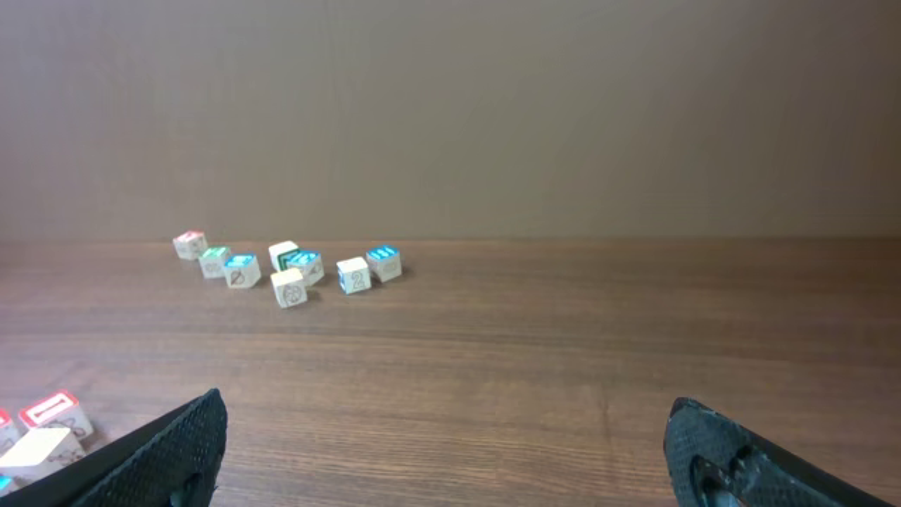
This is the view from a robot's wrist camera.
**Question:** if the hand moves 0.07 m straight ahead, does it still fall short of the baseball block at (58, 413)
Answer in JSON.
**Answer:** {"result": true}

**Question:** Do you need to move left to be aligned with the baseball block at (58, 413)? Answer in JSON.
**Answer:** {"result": true}

